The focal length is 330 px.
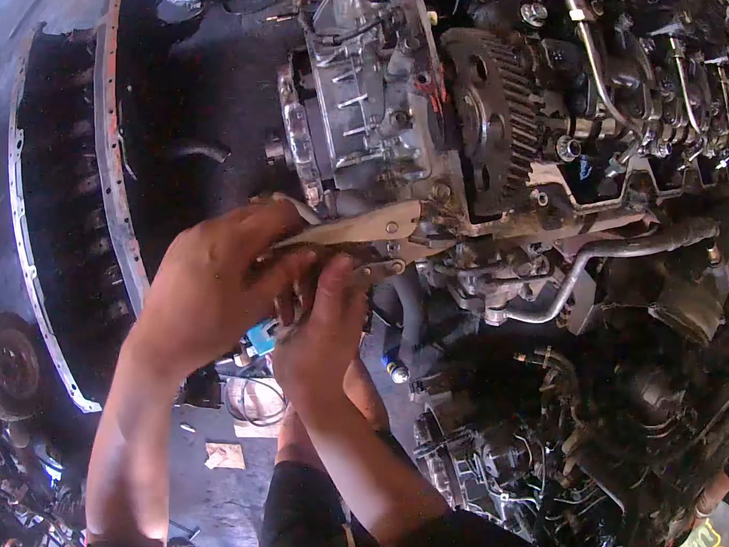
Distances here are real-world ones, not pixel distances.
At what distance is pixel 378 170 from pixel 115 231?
48.0 cm

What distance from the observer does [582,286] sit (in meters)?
0.566

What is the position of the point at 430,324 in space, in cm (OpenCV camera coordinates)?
(25.1, 19.3, 122.1)

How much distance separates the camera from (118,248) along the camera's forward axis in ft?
1.485

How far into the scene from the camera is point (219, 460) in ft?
3.564

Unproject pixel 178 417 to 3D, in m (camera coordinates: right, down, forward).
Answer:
(-0.777, 0.586, 1.089)

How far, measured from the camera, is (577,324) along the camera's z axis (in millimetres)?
610

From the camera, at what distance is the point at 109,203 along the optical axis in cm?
43.5

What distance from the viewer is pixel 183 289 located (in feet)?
0.568

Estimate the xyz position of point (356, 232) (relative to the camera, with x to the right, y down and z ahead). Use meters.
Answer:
(-0.006, -0.029, 0.231)

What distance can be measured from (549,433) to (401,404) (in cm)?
66.9

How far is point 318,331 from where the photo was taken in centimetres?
23.1

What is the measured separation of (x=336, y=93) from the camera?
48.3cm

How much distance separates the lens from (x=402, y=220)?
0.235 meters
